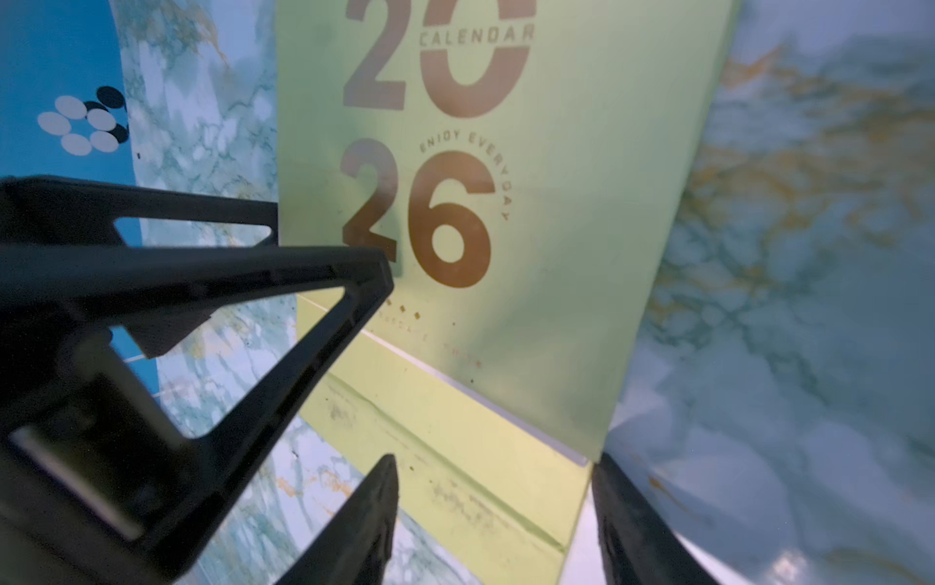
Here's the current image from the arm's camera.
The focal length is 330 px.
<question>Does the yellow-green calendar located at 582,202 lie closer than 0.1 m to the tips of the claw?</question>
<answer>yes</answer>
